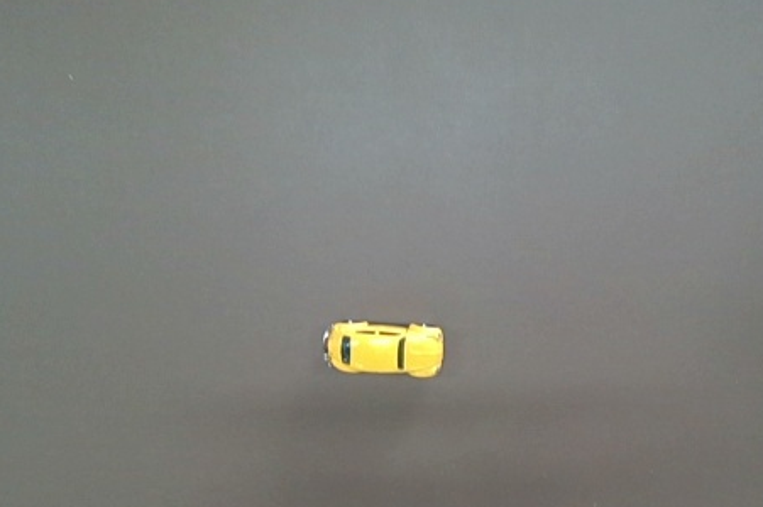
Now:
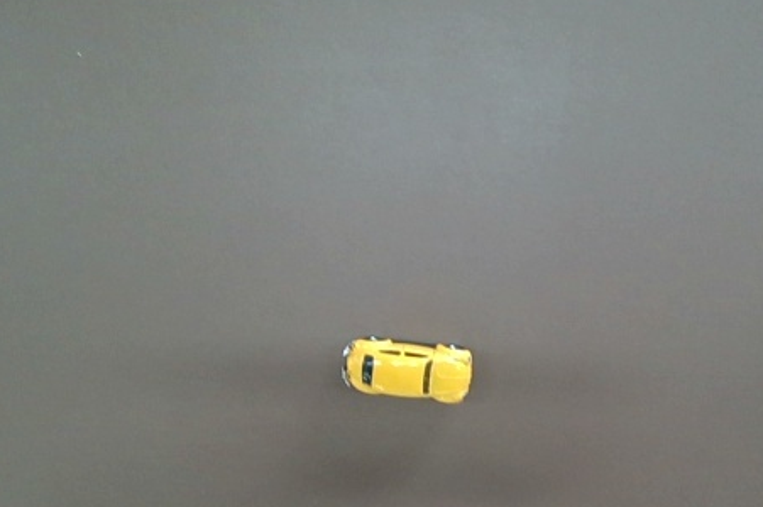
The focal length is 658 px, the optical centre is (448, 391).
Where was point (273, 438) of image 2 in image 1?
[264, 421]
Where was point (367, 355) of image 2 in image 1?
[345, 336]
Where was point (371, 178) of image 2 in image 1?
[340, 174]
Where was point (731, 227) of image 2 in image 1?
[675, 200]
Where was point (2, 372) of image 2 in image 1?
[12, 373]
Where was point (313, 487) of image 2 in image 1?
[304, 466]
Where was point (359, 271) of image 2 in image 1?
[334, 261]
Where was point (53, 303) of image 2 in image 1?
[56, 306]
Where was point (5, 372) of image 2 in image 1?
[15, 373]
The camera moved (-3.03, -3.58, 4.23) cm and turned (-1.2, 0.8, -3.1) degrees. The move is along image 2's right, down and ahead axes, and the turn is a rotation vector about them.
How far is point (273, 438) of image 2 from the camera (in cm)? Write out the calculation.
Same point in image 1: (264, 421)
Lens distortion: small
Corrected for the turn = (264, 421) rotated by (1.2, -0.8, 3.1) degrees = (253, 397)
Disparity in y = 397 − 438 = -41 px
Pixels from centre = 397 − 391 = 6 px
Depth = (focal length × move down − pixels from centre × move ahead) / disparity = (658 × (-3.58) − 6 × 4.23) / (-41) = (-2355.64 − 25.38) / (-41) = -2381.02 / (-41) = 58.1 cm
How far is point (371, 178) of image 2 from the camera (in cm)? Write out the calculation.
Same point in image 1: (340, 174)
Lens distortion: small
Corrected for the turn = (340, 174) rotated by (1.2, -0.8, 3.1) degrees = (342, 152)
Disparity in x = 342 − 371 = -29 px
Pixels from centre = 342 − 448 = -106 px
Depth = (focal length × move right − pixels from centre × move ahead) / disparity = (658 × (-3.03) − (-106) × 4.23) / (-29) = (-1993.74 − (-448.38)) / (-29) = -1545.36 / (-29) = 53.3 cm
